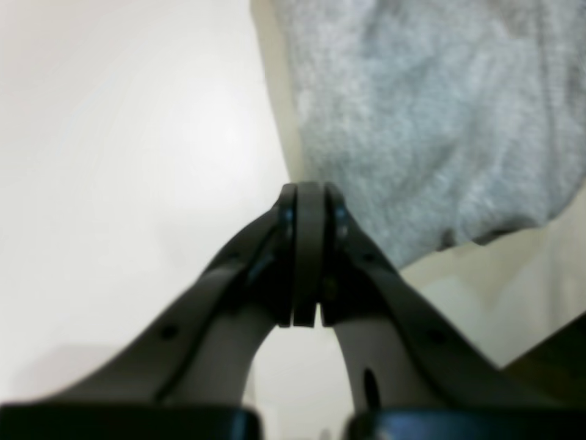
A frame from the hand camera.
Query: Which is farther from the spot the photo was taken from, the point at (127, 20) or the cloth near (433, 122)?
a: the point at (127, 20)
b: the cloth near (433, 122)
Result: b
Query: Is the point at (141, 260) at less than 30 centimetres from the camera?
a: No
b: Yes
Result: b
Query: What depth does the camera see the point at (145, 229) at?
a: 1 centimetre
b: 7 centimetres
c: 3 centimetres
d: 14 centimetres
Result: d
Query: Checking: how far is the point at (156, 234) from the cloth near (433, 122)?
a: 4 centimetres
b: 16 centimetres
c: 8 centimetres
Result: b
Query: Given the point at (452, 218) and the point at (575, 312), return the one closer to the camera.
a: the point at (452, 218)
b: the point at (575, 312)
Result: a
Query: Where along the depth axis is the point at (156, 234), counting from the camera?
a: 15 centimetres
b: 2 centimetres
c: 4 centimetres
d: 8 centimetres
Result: a
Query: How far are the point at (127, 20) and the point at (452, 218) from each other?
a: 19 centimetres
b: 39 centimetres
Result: a
